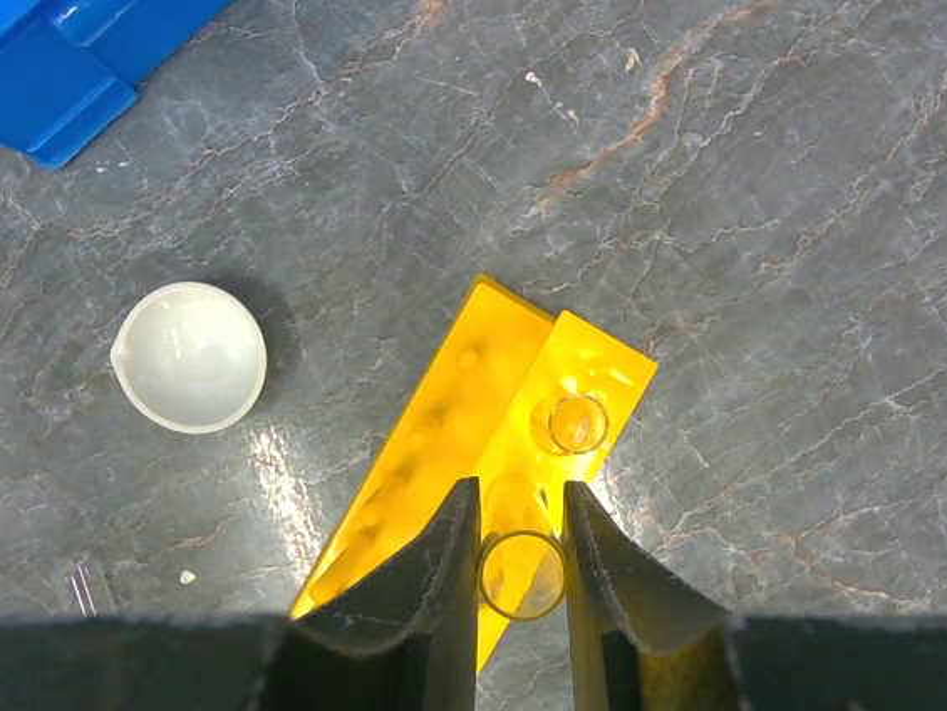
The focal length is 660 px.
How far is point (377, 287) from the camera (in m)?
0.31
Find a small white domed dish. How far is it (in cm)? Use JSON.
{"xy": [188, 351], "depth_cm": 29.2}
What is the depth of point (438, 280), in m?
0.31
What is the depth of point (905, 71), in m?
0.31
